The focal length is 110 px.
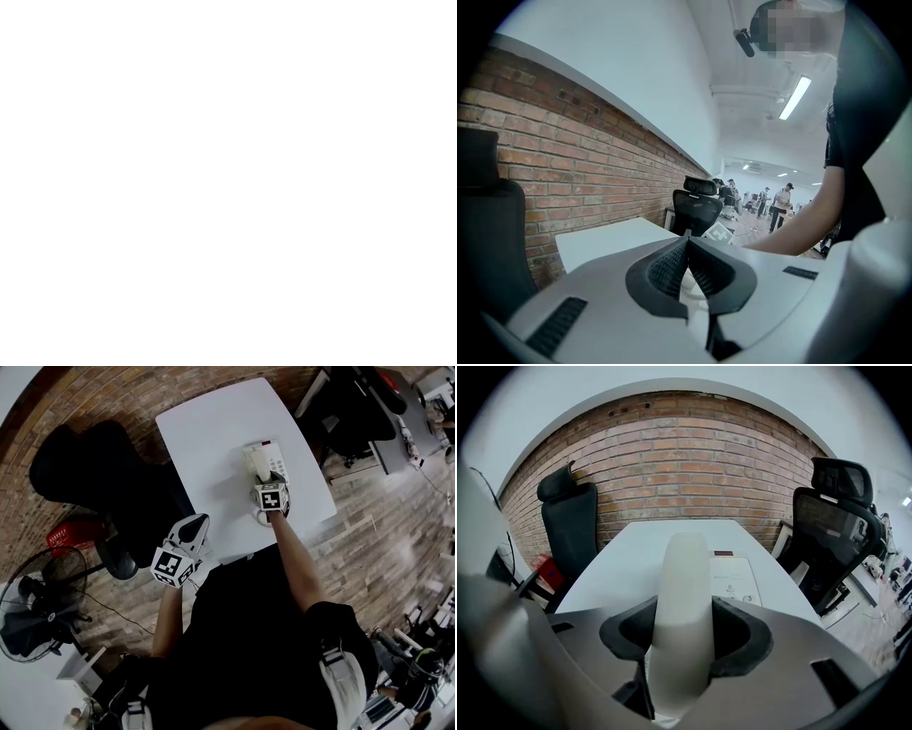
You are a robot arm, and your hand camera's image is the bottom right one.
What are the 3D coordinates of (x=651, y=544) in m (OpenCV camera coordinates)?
(-0.128, -0.006, 0.385)

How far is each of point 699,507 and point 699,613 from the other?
0.581 m

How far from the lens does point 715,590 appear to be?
15.9cm

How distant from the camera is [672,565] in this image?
0.118 meters

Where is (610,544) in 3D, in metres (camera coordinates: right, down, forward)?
(-0.302, -0.009, 0.387)

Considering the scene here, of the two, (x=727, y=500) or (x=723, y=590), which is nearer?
(x=723, y=590)

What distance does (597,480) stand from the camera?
0.451 m

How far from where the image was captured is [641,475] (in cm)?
47.8

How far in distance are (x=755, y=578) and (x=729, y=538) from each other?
0.267 m

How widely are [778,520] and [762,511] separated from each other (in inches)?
7.78

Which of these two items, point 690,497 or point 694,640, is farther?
point 690,497

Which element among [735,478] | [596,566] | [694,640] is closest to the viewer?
[694,640]

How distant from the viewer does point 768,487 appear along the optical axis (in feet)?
1.762

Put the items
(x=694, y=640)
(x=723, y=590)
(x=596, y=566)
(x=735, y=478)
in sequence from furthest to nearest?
(x=735, y=478) → (x=596, y=566) → (x=723, y=590) → (x=694, y=640)

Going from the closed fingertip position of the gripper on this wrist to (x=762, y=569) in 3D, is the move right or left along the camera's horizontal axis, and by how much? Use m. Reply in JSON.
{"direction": "right", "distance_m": 0.227}

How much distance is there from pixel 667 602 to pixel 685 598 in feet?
0.060

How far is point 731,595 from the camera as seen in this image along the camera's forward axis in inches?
6.01

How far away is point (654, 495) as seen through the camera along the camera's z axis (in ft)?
1.775

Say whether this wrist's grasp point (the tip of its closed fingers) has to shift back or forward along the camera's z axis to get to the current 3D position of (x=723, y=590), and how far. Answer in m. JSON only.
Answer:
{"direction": "forward", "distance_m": 0.051}

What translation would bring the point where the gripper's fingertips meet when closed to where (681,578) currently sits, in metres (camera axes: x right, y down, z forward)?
(0.003, -0.019, 0.006)

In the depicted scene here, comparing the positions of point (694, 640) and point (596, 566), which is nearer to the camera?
point (694, 640)

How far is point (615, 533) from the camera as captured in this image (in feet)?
2.069

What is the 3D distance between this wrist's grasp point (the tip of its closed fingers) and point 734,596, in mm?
99

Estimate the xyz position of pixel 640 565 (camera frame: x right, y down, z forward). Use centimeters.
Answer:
(-12.8, 5.5, 29.4)

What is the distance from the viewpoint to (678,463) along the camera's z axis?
46.5 cm

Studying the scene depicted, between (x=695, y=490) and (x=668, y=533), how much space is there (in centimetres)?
29.1

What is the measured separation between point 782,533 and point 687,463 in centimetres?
85.4
